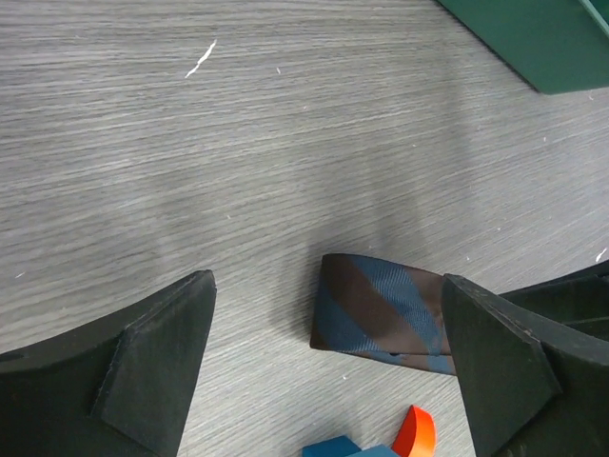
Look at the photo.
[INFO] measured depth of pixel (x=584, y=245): 40.7 centimeters
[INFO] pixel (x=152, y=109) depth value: 20.0 centimeters
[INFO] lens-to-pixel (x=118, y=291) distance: 19.7 centimeters
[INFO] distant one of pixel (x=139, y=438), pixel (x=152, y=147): pixel (x=152, y=147)
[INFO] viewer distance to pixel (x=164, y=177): 20.4 centimeters
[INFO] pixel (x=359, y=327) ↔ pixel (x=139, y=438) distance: 13.4 centimeters
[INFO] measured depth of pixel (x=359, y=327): 21.2 centimeters
